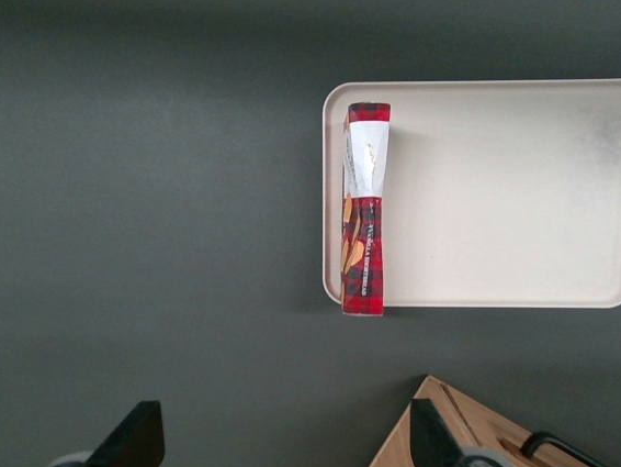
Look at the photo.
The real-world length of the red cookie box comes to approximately 22.5 centimetres.
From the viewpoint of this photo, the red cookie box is 46.1 centimetres away.
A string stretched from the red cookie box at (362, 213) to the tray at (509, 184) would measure 19.0 centimetres.
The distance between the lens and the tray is 50.4 centimetres.
